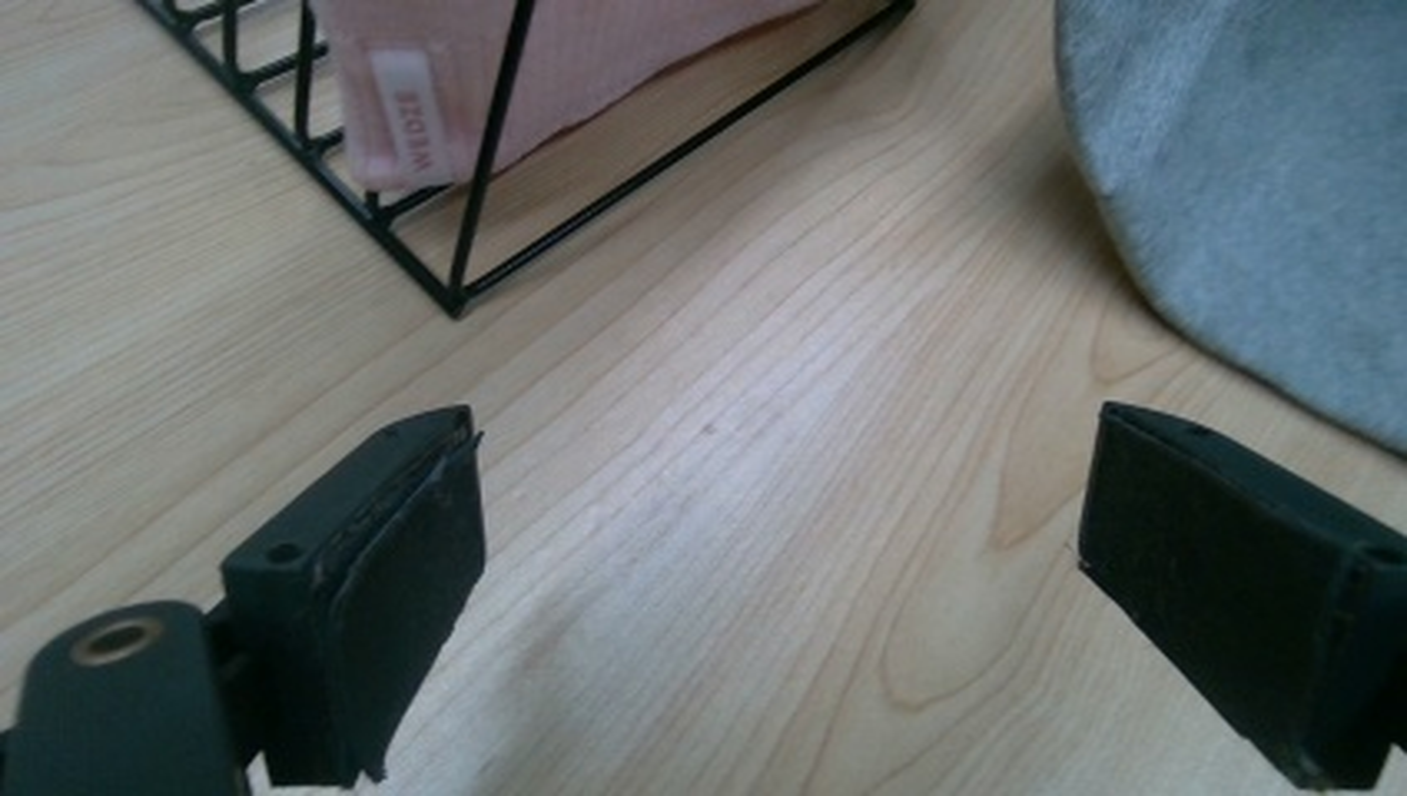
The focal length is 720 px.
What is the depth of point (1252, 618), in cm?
7.2
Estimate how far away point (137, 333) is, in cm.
16.1
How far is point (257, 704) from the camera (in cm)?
6.3
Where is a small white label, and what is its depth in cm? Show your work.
Pixel: (396, 64)
Edges: (389, 122), (441, 109)
Size in pixels = √((441 - 389)² + (122 - 109)²) = 54 px
True size ≈ 1.1 cm
Distance = focal length × true size / size in pixels = 720 × 1.1 / 54 = 14.7 cm
